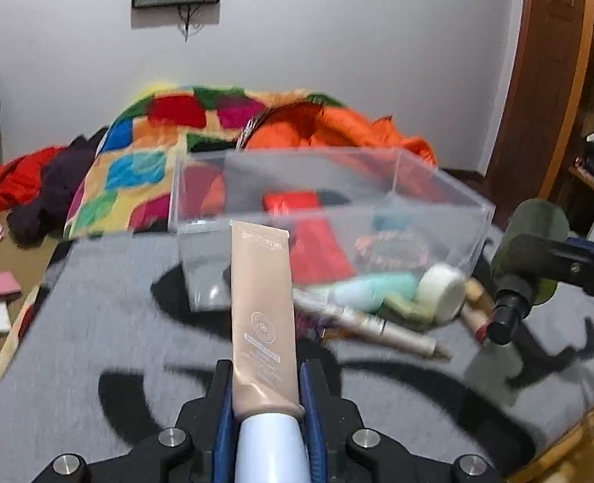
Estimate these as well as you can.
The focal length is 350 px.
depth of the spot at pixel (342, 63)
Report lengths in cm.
I'd estimate 175.0 cm.
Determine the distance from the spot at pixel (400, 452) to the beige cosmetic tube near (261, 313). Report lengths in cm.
Somewhere around 6.7 cm.
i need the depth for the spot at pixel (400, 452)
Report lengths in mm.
It's roughly 68 mm from the lens.
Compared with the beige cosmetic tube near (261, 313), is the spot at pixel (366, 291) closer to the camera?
No.
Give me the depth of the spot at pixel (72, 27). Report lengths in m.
The depth is 1.192 m.
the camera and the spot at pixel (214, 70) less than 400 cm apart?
Yes.
